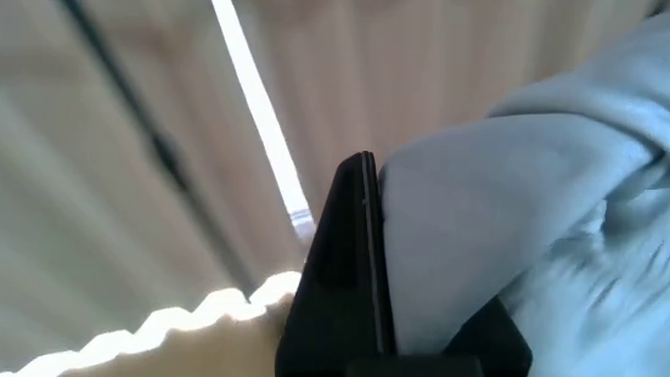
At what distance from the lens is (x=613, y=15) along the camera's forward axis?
0.80m

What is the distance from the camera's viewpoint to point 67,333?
114.3 cm

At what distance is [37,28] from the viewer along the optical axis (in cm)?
58.3

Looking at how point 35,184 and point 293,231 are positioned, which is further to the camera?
point 293,231

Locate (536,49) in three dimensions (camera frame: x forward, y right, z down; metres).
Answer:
(0.818, 0.432, -0.298)

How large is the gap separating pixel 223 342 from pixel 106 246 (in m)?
0.46

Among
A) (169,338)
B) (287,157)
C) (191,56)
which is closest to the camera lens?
(191,56)

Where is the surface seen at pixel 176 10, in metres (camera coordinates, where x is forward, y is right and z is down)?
(0.600, -0.238, -0.270)

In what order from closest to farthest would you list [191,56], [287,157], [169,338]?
[191,56], [287,157], [169,338]

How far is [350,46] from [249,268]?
673 mm

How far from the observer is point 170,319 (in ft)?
3.91

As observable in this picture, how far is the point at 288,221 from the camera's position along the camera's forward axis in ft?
3.25

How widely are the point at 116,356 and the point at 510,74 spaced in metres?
1.34

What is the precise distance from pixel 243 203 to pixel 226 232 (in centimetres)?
11.5

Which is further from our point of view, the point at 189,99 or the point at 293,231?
the point at 293,231

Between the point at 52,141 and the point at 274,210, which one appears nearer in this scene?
the point at 52,141

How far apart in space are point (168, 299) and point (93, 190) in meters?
0.44

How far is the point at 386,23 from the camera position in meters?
0.69

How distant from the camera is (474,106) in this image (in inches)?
34.82

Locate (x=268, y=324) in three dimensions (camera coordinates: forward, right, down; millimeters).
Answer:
(1192, -198, 406)

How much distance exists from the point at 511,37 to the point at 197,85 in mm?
617

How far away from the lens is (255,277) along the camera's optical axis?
1141 mm

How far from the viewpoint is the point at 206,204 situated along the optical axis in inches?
35.58
